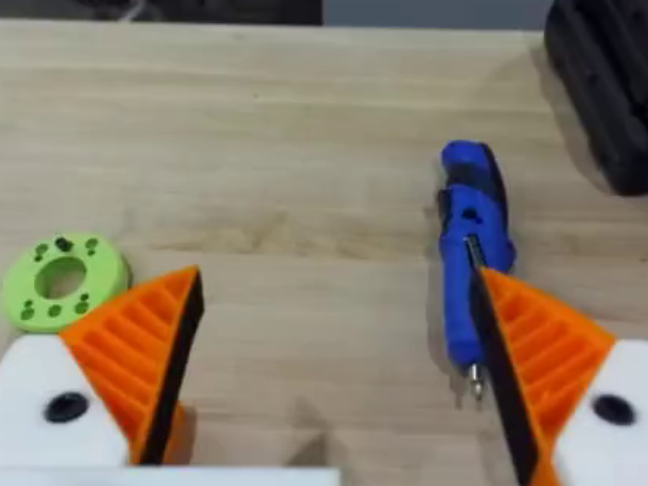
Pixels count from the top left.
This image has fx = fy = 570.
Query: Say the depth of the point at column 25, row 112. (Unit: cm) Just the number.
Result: 56.7
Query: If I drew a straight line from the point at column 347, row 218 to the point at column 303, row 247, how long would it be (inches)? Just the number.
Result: 1.8
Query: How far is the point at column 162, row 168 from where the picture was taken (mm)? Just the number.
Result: 519
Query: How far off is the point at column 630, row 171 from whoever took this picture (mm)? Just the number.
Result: 462
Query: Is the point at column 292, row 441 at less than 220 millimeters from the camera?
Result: nope
